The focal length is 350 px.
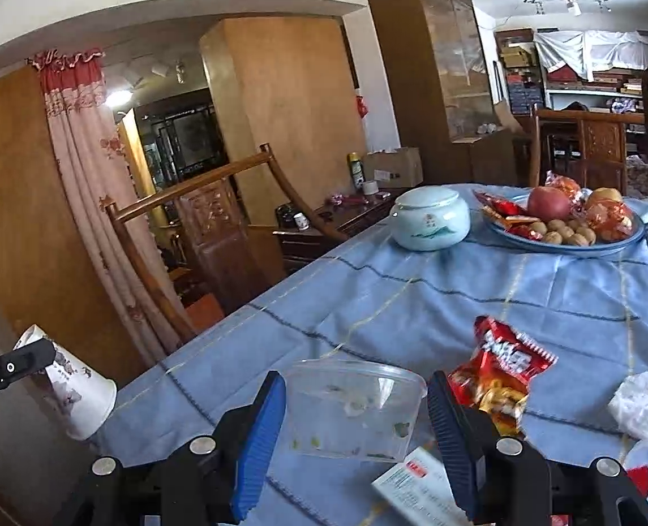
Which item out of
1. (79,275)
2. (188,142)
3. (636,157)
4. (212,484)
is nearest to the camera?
(212,484)

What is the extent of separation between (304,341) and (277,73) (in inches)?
81.96

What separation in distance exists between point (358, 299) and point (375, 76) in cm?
243.9

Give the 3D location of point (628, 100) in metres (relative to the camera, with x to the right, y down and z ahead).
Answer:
(3.851, -2.287, 2.849)

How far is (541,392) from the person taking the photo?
0.805 ft

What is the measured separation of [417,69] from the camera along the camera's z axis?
2144 mm

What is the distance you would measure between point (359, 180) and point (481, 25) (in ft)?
10.411

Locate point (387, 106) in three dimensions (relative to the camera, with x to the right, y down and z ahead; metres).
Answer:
(0.456, -1.208, 2.442)

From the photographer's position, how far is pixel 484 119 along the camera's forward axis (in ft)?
9.152

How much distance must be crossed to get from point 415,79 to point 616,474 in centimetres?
260.4

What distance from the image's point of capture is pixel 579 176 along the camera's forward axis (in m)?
0.989

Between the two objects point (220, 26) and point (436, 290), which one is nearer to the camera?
point (436, 290)

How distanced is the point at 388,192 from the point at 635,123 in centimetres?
170.8

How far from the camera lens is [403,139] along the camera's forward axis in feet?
8.136

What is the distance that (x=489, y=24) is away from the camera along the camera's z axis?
12.002 feet

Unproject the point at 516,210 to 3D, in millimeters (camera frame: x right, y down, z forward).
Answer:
(339, -100, 548)

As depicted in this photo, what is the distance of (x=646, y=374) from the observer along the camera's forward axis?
0.198m

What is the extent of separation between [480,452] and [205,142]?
4.310 meters

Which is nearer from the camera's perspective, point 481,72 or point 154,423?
point 154,423

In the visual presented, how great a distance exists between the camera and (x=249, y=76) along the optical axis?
6.142 ft

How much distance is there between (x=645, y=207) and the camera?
0.479 m

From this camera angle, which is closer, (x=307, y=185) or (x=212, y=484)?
(x=212, y=484)

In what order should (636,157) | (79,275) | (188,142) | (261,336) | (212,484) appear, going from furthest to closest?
1. (188,142)
2. (636,157)
3. (79,275)
4. (261,336)
5. (212,484)
